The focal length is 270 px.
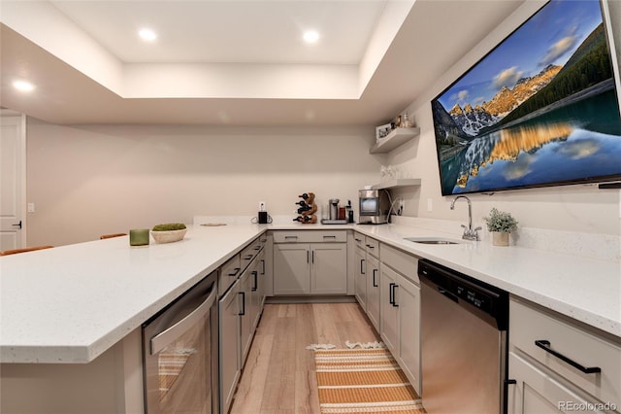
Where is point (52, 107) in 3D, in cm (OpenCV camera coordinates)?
(-290, -112, 304)

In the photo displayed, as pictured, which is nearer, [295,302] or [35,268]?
[35,268]

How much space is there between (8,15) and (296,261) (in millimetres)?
2921

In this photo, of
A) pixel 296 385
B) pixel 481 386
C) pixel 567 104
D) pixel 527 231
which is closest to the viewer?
pixel 481 386

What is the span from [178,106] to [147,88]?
0.32 m

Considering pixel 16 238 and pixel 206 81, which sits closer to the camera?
pixel 206 81

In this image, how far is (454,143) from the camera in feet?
6.74

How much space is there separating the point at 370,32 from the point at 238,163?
2289 mm

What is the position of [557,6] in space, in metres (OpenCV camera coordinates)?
(1.08, -0.87, 1.18)

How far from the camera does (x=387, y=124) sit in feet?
11.0

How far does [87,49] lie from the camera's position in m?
2.30

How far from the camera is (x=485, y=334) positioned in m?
0.94

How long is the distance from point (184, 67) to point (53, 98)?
4.59 ft

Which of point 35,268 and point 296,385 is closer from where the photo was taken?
point 35,268

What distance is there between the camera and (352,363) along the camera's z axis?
1.96 metres

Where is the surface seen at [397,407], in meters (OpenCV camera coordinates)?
(0.49, 1.14, 1.53)

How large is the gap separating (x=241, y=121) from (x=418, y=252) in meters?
2.93

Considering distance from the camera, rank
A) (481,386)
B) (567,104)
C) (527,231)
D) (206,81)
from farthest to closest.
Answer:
(206,81) > (527,231) > (567,104) > (481,386)

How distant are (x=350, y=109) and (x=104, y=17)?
2.34 meters

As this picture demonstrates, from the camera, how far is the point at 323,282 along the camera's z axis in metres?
3.16

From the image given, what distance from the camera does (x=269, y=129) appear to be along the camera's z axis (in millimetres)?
3758

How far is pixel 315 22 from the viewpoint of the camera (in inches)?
86.0

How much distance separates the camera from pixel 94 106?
301cm
